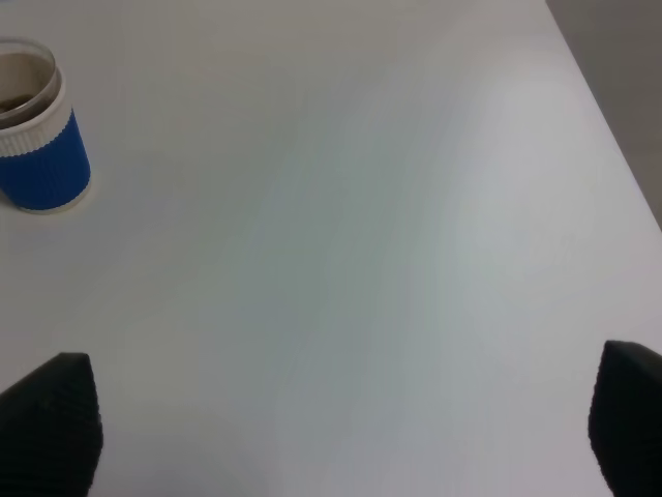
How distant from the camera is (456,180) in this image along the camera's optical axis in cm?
46.0

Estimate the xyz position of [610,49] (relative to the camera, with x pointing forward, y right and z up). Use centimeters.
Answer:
(76.1, 34.1, 24.5)

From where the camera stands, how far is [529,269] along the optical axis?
41.4 cm

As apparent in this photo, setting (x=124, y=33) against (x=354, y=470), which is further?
(x=124, y=33)

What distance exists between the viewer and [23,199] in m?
0.421

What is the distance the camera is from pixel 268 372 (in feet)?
1.208

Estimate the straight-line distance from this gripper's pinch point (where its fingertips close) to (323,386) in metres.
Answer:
0.248

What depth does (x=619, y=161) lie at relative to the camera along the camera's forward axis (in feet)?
1.554

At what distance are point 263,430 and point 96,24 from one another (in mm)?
411

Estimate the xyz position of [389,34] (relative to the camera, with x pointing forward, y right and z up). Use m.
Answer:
(0.563, 0.055, 0.195)

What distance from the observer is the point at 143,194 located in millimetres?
448

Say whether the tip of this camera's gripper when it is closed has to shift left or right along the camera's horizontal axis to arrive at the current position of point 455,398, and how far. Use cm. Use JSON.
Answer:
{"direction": "right", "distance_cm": 6.8}

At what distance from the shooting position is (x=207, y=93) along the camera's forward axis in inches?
20.21

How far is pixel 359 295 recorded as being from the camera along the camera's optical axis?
0.401m

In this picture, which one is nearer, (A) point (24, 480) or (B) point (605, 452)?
(A) point (24, 480)

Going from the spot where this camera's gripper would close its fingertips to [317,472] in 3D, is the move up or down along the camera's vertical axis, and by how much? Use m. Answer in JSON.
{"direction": "down", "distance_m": 0.087}

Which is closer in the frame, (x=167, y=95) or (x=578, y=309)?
(x=578, y=309)

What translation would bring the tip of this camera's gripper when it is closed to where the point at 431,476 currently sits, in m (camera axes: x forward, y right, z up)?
(0.214, 0.050, -0.088)

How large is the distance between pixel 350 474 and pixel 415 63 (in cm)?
35.3

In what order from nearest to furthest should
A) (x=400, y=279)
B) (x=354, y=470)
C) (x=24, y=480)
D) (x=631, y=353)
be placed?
(x=24, y=480) → (x=631, y=353) → (x=354, y=470) → (x=400, y=279)

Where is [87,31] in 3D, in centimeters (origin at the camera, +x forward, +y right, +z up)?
(55.9, -21.4, 19.6)

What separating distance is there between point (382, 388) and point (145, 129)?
275mm

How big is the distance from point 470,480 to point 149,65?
0.412 m

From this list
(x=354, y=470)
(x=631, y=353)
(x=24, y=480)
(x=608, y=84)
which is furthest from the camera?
(x=608, y=84)

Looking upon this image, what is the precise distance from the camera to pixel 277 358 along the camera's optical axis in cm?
37.3

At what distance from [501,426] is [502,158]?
0.210m

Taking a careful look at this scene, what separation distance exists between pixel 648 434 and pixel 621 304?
323 millimetres
